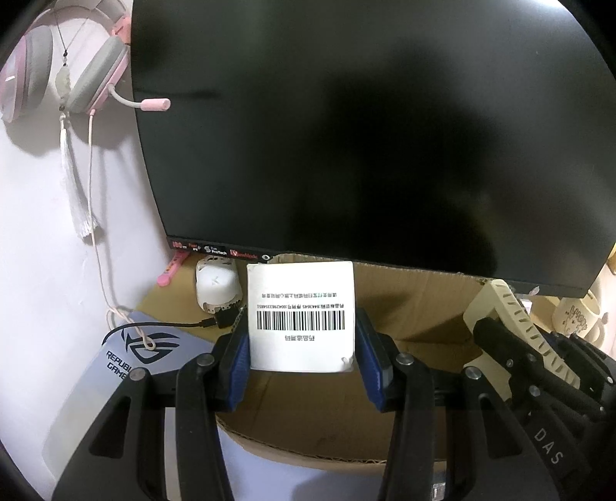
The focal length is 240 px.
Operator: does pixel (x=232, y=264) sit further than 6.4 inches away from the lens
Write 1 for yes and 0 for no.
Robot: 1
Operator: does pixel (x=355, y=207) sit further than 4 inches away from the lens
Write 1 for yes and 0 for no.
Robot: 1
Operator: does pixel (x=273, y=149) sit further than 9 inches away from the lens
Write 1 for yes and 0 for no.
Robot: 0
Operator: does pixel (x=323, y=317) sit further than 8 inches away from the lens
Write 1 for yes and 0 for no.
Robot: 0
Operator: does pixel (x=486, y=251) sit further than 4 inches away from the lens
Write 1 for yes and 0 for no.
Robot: 1
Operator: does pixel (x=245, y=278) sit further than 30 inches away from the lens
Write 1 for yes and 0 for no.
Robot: 0
